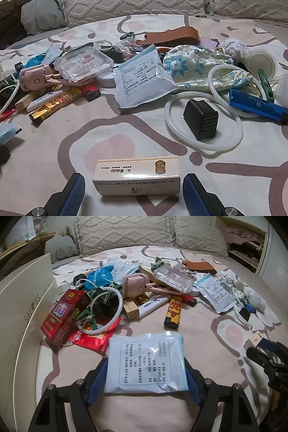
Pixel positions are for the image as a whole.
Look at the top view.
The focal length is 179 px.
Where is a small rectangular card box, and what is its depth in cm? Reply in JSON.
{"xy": [137, 176], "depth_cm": 10.4}
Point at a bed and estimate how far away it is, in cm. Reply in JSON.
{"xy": [263, 192], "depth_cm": 9.6}
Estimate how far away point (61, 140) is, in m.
0.17
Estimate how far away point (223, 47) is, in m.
0.24
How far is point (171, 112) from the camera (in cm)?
17.1
